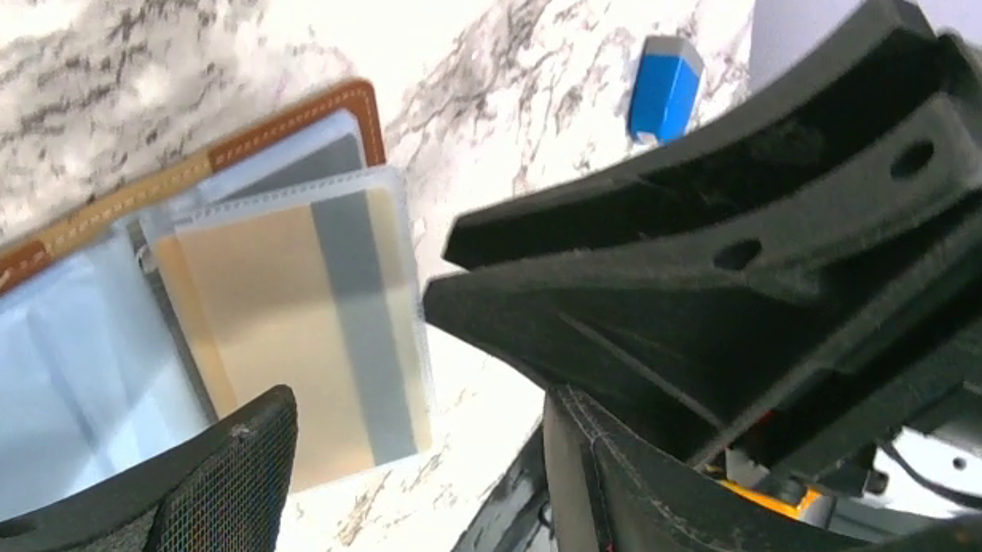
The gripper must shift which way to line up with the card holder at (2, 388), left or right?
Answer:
I'm going with left.
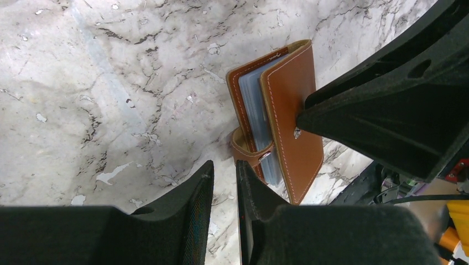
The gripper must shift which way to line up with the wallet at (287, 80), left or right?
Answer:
I'm going with right.
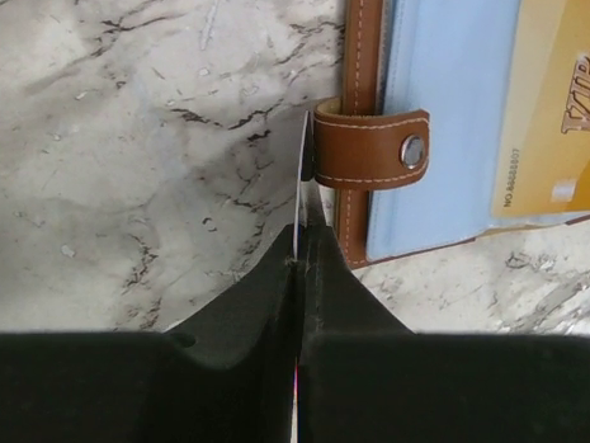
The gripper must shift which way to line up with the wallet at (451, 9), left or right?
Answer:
I'm going with right.
